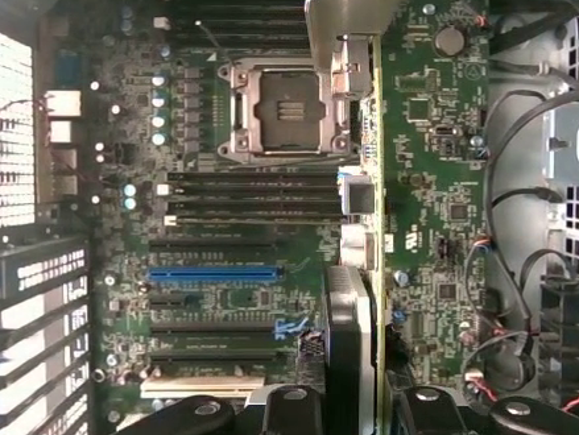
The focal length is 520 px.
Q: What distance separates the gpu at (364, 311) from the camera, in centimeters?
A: 13.5 centimeters
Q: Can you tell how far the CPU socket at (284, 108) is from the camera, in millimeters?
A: 367 millimeters
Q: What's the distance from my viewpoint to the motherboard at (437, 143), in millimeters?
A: 368 millimeters
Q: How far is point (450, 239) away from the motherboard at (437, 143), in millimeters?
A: 71 millimeters
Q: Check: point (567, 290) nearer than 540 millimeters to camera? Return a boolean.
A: True
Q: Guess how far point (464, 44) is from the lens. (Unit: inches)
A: 14.2 inches
